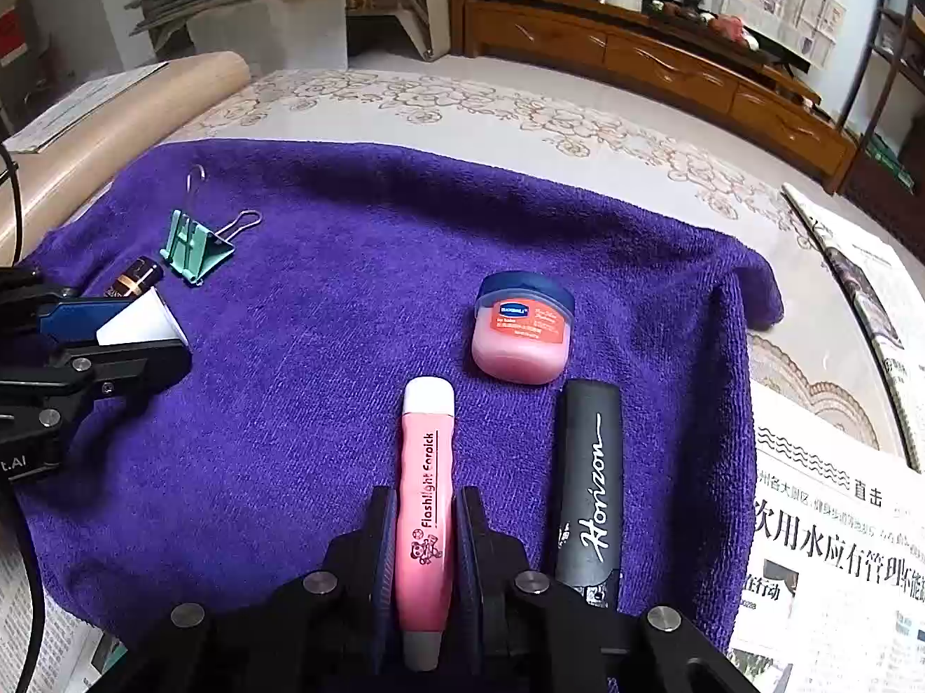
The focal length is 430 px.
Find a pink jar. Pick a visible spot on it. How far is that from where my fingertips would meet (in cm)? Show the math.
Where the fingertips would meet: pixel (429, 510), depth ~ 12.9 cm
Pink jar: pixel (524, 313), depth ~ 14.2 cm
Forward = object depth - fingertip depth = 14.2 - 12.9 = 1.3 cm
Right of the fingertips ~ 3.2 cm
Down from the fingertips ~ -6.3 cm
Straight-line distance = sqrt(forward**2 + right**2 + down**2) = sqrt(1.3**2 + 3.2**2 + (-6.3)**2) = 7.2 cm
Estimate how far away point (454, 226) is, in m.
0.187
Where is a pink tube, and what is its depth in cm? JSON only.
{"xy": [423, 547], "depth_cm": 11.0}
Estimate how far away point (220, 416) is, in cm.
14.6
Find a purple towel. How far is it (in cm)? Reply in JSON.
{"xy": [216, 493], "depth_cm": 13.2}
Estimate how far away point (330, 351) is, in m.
0.159
